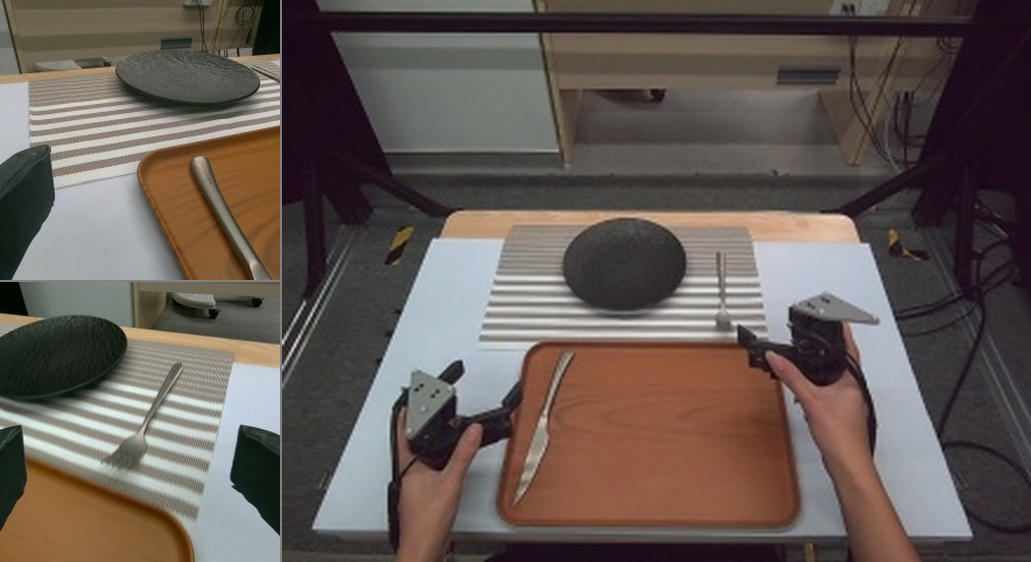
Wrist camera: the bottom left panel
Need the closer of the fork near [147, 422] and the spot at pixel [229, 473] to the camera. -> The spot at pixel [229, 473] sits closer.
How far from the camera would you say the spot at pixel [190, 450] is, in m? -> Roughly 0.241 meters from the viewpoint.
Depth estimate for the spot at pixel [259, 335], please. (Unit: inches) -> It's roughly 61.7 inches from the lens.
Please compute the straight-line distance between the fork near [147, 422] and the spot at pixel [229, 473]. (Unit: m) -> About 0.088 meters, straight-line.
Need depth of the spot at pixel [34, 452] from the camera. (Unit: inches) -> I'd say 9.4 inches.
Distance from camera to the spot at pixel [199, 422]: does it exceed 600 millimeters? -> no
